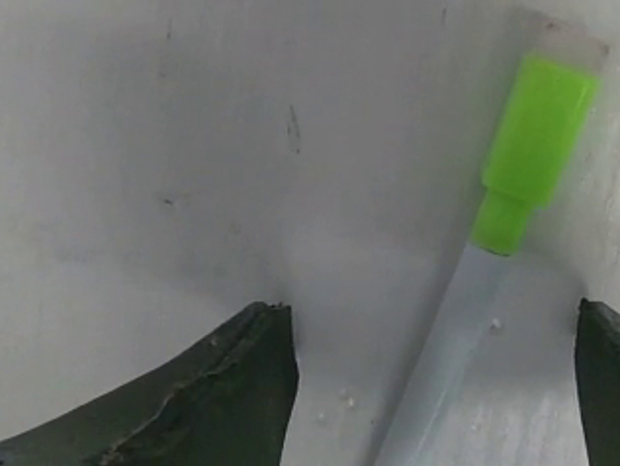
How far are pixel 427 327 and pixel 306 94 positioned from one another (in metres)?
0.05

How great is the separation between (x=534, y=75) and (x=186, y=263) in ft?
0.25

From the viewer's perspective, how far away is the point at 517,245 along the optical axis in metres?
0.14

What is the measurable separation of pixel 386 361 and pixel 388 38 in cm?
6.3

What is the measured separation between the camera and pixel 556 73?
12.3 cm

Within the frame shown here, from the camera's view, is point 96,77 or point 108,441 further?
point 96,77

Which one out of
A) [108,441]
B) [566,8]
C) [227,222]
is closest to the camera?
[108,441]

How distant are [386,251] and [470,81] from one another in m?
0.04

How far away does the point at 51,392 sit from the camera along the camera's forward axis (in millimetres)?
167

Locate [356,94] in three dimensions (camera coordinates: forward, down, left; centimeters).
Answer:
(14.1, -2.5, -0.9)

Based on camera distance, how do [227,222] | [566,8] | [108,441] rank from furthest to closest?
1. [227,222]
2. [566,8]
3. [108,441]

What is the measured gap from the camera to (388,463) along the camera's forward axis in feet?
0.52

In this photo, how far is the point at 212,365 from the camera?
0.361 ft

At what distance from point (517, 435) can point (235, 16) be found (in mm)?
99

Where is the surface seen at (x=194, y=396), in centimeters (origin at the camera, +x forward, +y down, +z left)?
(9.8, 2.0, 1.4)

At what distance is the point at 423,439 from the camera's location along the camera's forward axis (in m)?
0.16

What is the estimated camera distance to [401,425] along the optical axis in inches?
6.17

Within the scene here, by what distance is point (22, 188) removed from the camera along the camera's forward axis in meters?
0.16

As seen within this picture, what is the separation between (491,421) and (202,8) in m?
0.10

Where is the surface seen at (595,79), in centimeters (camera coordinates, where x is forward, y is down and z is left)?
(12.4, -2.6, -4.8)

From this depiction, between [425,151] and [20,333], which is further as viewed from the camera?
[20,333]

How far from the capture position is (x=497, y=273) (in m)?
0.14

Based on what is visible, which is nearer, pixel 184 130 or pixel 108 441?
pixel 108 441
